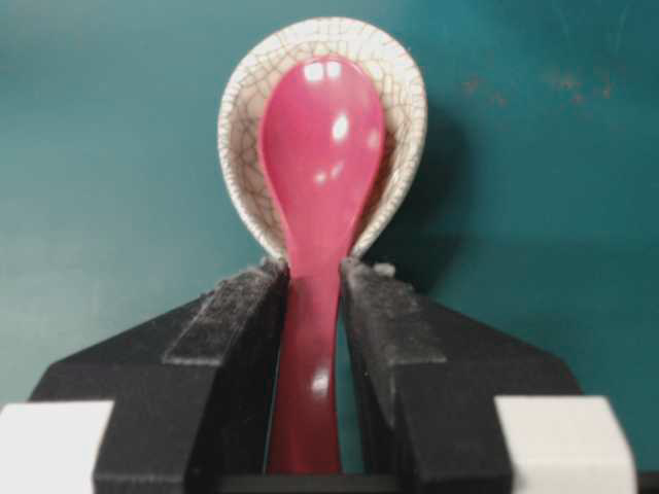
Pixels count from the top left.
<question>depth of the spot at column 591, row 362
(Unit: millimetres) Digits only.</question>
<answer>186</answer>
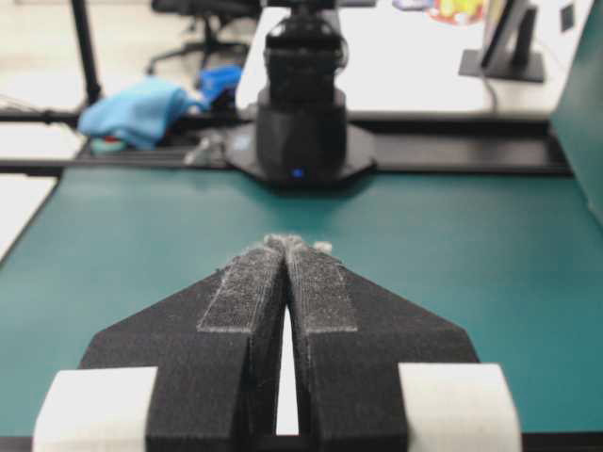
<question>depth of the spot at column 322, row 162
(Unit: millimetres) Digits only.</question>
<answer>782</answer>
